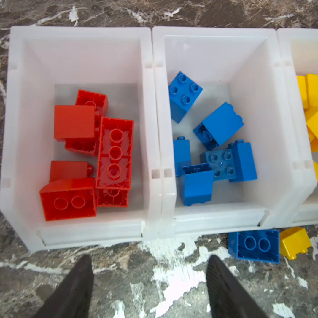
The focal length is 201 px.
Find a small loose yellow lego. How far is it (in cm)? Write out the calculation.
Pixel: (295, 242)
Edges: (280, 248), (308, 236)
Apparent size = sqrt((308 - 280)^2 + (248 - 236)^2) = 30 px
Physical size: about 3.5 cm
Distance from the camera = focal length * physical size / apparent size = 201 * 3.5 / 30 = 23.4 cm
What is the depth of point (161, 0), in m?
0.28
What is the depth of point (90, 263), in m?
0.09
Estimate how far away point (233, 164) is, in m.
0.22
